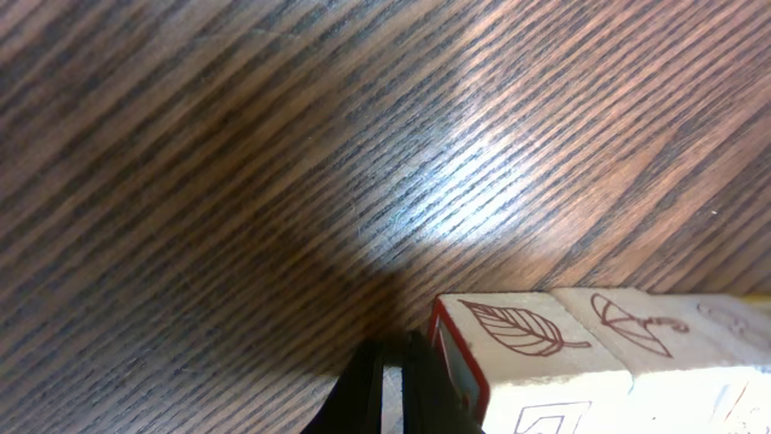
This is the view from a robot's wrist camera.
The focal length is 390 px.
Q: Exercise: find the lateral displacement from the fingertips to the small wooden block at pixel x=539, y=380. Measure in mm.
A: Right by 28 millimeters
